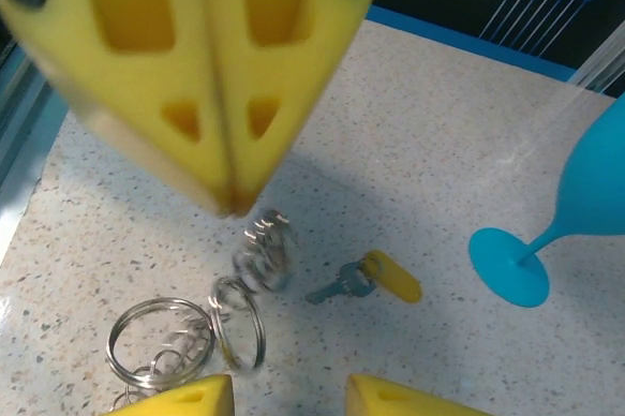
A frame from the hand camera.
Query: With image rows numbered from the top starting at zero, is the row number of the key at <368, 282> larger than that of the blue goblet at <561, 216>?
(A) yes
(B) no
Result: (A)
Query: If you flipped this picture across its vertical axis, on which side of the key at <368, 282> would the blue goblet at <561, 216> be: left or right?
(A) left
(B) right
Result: (A)
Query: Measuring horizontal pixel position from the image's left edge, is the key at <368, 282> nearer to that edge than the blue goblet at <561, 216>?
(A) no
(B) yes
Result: (B)
